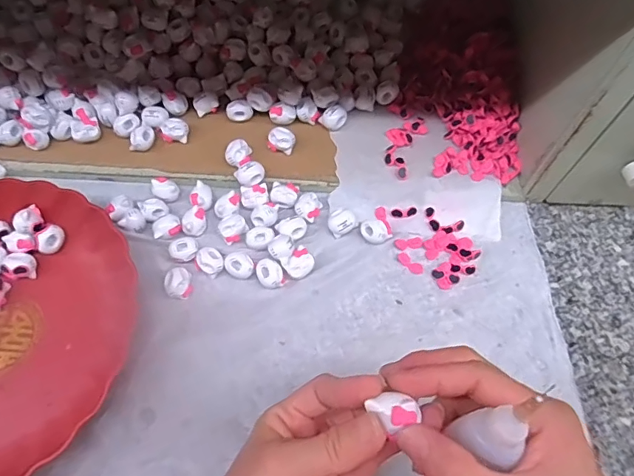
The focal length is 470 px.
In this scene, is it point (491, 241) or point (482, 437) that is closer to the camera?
point (482, 437)

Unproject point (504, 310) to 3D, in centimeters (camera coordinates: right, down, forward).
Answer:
(15.8, 6.0, 40.6)

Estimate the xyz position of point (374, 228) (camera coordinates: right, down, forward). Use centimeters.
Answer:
(5.0, -0.9, 41.6)

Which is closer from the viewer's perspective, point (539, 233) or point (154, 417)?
point (154, 417)

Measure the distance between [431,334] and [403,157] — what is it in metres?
0.164

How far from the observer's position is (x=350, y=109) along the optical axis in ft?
1.521

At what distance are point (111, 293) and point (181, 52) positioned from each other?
254 mm

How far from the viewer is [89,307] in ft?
1.284

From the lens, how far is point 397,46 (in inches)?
19.80

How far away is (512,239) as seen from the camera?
0.433 meters

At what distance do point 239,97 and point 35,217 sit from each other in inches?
8.58

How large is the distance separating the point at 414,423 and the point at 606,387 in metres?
0.240

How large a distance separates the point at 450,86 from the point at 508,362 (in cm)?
26.0

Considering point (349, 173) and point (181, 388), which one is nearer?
point (181, 388)

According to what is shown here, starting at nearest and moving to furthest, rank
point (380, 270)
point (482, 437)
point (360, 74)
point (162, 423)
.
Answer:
1. point (482, 437)
2. point (162, 423)
3. point (380, 270)
4. point (360, 74)

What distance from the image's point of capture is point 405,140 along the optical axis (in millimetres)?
454

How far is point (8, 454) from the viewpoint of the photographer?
0.343 meters

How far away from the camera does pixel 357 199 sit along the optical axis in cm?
44.1

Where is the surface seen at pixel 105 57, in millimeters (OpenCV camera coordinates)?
(-215, -184, 458)

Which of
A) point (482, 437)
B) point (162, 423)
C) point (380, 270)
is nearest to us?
point (482, 437)

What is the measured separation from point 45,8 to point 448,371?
50.4 centimetres

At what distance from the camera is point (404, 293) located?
41.1cm

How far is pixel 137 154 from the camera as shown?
0.452 m
